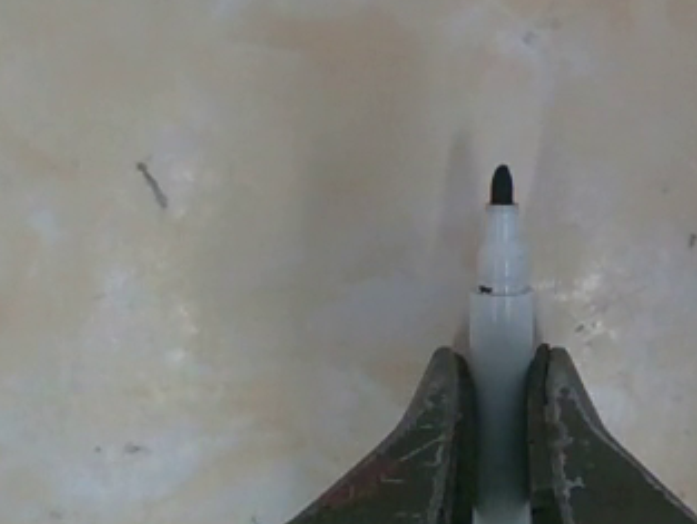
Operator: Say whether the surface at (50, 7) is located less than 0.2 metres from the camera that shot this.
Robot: yep
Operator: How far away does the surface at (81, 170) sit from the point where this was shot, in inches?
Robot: 5.8 inches
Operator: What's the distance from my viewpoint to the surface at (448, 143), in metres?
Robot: 0.147 metres
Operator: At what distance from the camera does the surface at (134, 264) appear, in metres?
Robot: 0.150 metres
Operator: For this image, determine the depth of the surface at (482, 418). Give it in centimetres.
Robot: 11.2 centimetres
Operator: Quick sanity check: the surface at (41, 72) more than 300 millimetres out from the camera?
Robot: nope
